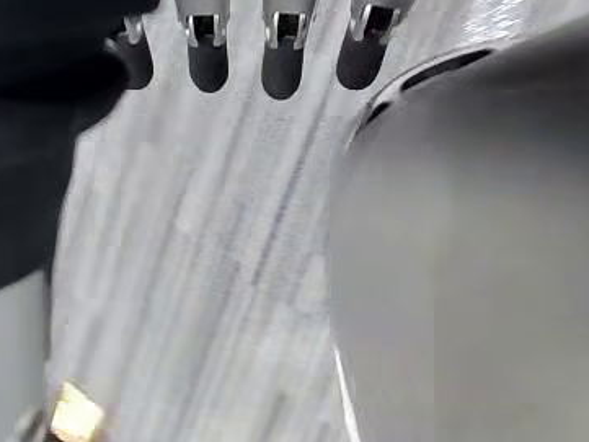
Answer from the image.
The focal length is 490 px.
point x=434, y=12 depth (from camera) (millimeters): 577
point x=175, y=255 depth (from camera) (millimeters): 767
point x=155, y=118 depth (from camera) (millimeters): 753
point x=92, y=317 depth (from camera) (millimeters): 838
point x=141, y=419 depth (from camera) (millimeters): 818
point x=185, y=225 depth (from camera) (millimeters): 755
